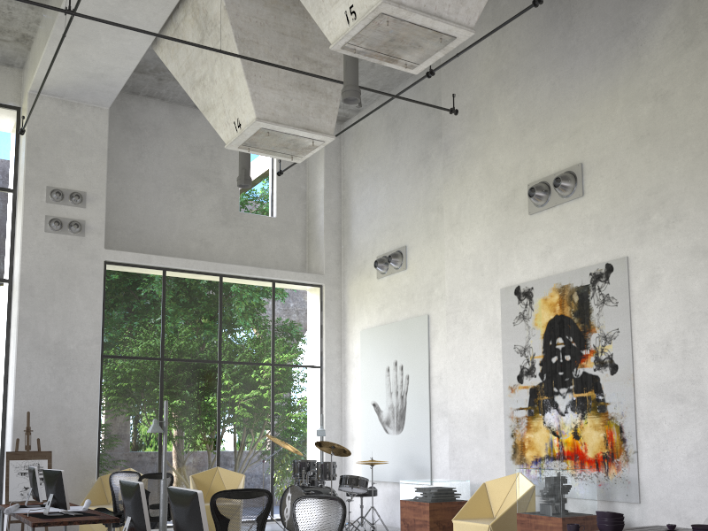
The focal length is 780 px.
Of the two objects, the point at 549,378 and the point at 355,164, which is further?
the point at 355,164

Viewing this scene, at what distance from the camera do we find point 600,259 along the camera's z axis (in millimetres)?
10079

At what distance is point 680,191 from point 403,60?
11.7 ft

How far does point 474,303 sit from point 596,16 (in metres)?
4.35

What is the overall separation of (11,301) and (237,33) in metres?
7.37

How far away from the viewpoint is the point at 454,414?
40.2 ft

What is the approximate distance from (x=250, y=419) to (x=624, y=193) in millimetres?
25584

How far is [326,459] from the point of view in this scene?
51.7 feet

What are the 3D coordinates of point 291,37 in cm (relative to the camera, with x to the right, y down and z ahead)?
(-85, -310, 1106)

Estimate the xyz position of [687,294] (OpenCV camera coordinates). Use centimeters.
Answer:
(382, 33, 890)

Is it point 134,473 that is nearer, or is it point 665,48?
point 665,48

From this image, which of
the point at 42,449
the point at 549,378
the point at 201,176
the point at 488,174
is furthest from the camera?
the point at 201,176

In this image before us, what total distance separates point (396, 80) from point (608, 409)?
27.4ft

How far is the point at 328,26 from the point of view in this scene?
29.3 ft

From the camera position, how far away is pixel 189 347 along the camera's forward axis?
103 ft

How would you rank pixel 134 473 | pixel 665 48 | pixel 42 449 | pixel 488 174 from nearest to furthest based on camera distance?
pixel 665 48, pixel 134 473, pixel 488 174, pixel 42 449

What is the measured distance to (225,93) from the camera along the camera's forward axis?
36.5 ft

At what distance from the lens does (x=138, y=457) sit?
108 feet

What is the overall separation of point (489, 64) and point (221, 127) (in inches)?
171

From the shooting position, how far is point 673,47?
955 cm

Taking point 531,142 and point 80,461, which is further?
point 80,461

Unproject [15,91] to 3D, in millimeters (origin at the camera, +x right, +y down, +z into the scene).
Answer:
(-6296, -3204, 14929)

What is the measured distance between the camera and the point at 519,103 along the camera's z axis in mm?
11834
